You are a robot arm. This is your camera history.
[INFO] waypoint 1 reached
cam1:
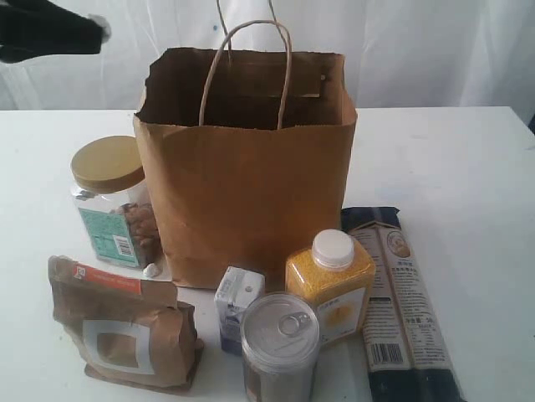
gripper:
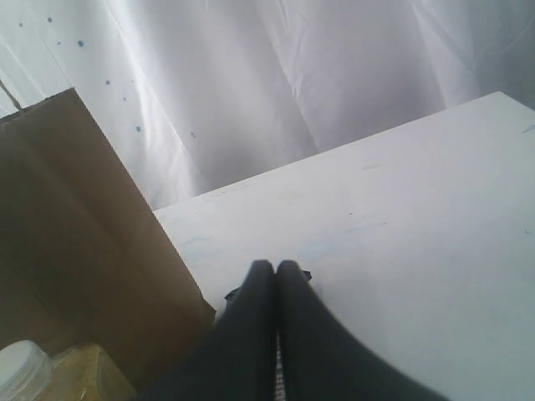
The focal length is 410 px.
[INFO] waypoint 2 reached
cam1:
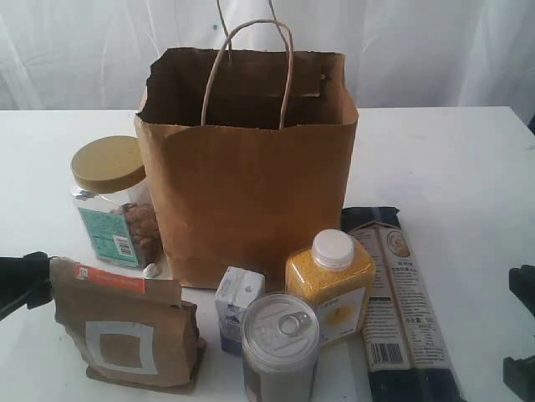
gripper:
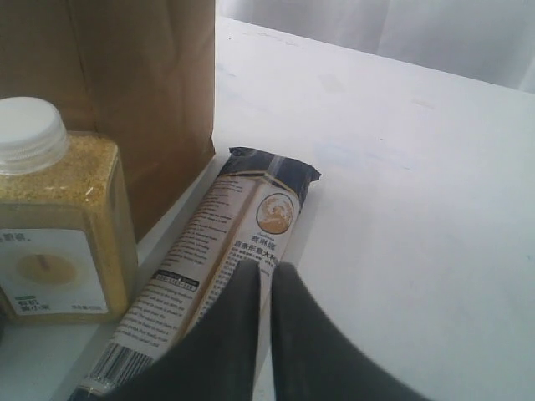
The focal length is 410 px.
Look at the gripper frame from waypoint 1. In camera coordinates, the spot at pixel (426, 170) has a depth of 0.586 m.
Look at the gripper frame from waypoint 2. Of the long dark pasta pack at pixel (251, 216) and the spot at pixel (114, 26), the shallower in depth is the spot at pixel (114, 26).
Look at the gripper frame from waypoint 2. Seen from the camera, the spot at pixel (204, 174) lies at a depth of 0.431 m.
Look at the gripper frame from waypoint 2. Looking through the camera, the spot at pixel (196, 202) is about 0.398 m away.
